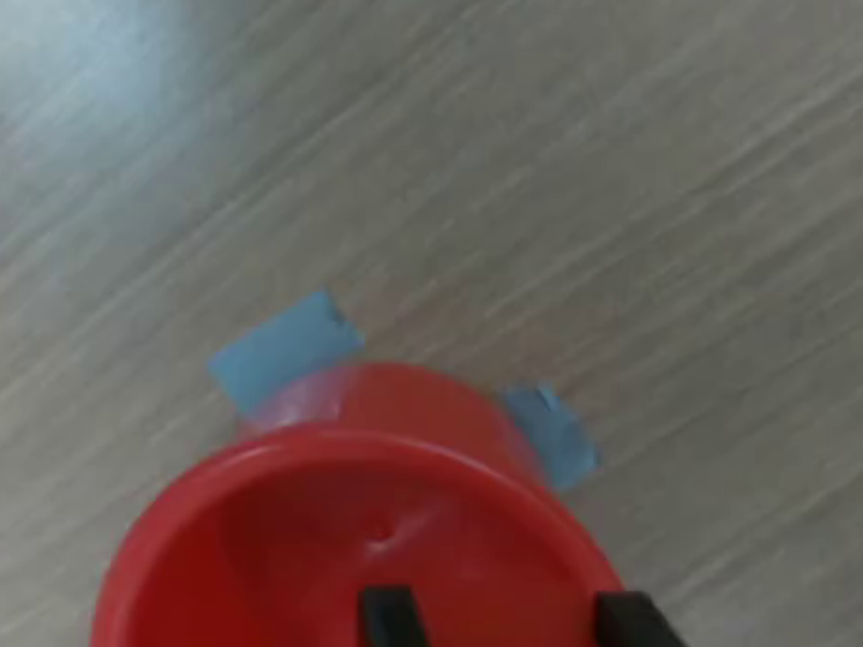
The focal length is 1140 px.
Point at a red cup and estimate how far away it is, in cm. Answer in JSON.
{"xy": [332, 496], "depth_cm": 26.5}
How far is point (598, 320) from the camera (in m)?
0.252
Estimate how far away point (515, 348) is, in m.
0.256
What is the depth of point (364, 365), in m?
0.258
